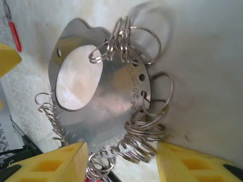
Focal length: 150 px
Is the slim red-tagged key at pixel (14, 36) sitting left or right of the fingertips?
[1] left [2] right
1

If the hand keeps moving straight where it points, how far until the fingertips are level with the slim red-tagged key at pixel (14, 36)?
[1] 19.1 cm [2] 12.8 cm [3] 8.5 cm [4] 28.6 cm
1

